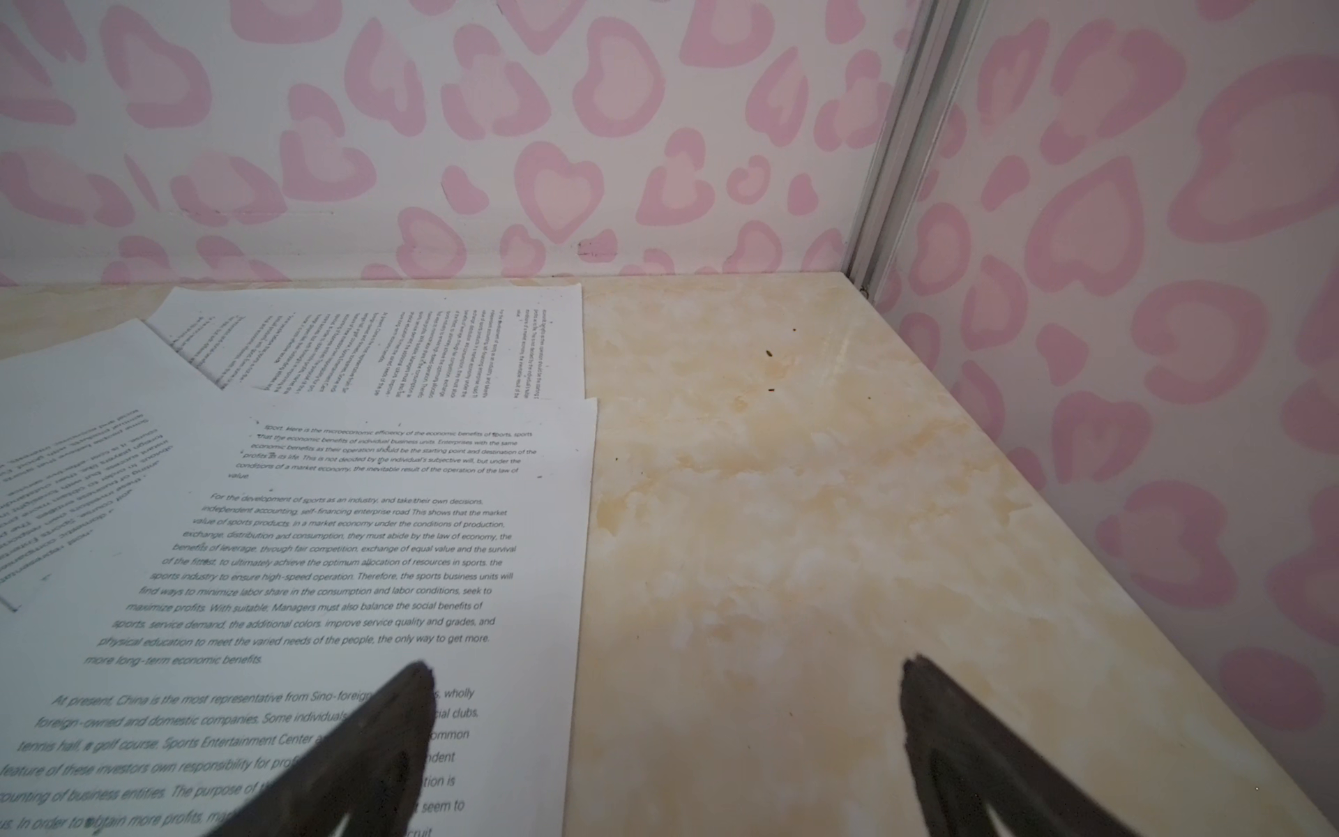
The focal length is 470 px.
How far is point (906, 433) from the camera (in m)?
0.29
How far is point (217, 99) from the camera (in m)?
0.33
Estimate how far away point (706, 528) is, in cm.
23.2
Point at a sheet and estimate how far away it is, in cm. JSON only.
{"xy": [397, 341], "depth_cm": 32.4}
